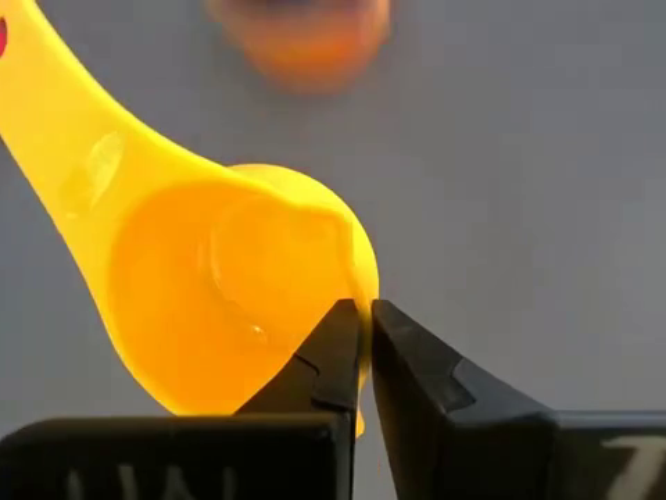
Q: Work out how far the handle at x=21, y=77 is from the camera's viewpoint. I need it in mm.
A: around 119 millimetres
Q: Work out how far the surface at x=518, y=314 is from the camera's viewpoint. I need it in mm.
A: around 222 millimetres
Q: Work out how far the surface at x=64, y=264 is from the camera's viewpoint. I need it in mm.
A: around 249 millimetres
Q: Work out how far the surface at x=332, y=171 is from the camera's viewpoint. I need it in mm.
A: around 239 millimetres
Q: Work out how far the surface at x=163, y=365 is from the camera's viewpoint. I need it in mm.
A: around 126 millimetres
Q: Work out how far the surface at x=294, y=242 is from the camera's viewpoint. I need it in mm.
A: around 121 millimetres
